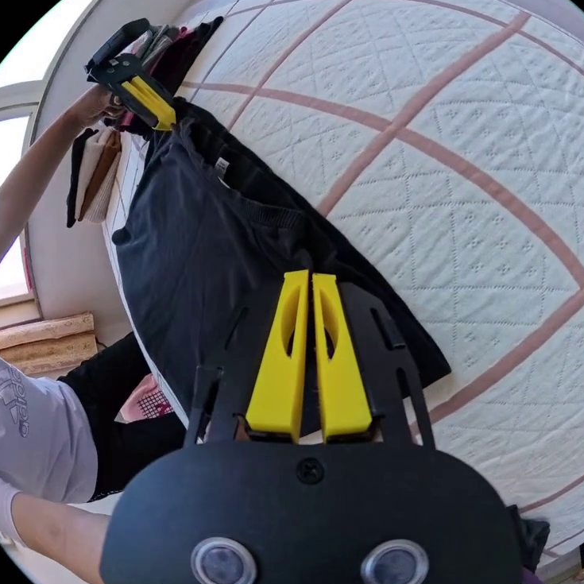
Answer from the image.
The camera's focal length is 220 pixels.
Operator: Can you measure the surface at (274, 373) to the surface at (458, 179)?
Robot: 13.0 centimeters
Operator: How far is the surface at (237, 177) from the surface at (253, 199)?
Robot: 3.1 centimeters
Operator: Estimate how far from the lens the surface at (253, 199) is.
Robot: 16.9 centimeters
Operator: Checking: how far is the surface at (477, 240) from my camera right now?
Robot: 8.8 centimeters
